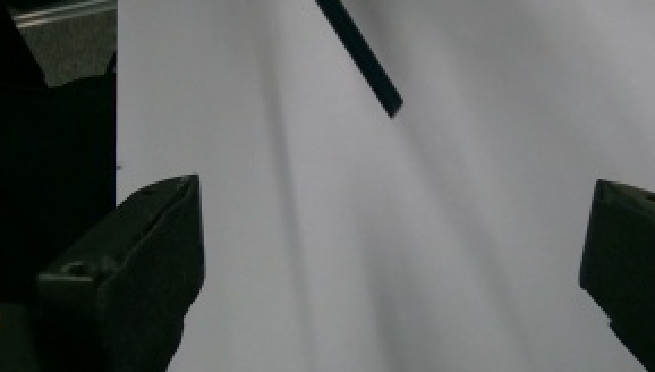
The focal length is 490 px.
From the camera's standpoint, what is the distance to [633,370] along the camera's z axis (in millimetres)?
171

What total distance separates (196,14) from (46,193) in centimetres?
15.9

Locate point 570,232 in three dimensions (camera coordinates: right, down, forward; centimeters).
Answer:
(9.7, 1.9, 19.5)

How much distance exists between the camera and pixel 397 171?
0.216 meters

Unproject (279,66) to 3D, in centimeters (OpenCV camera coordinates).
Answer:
(-2.4, -6.0, 24.8)

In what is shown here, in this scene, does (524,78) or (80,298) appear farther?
(524,78)

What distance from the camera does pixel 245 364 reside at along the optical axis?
0.189 metres

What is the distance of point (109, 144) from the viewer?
1.141 ft

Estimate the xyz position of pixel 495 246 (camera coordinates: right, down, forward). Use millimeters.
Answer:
(67, 24, 196)

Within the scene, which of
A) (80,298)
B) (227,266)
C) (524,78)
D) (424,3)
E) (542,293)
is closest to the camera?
(80,298)

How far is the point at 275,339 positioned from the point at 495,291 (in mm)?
86

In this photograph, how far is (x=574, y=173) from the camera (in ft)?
0.673

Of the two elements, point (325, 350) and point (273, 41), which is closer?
point (325, 350)

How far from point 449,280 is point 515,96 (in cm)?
9.3

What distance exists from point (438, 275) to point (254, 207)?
83 mm

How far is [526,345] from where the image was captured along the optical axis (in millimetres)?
179

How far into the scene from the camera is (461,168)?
212mm

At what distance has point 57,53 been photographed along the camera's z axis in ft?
3.481

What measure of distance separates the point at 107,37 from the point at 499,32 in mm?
1027

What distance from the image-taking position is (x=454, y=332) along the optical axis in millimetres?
185

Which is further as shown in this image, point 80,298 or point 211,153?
point 211,153

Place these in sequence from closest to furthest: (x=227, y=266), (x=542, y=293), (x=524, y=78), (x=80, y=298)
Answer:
(x=80, y=298)
(x=542, y=293)
(x=227, y=266)
(x=524, y=78)

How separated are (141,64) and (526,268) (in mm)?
212
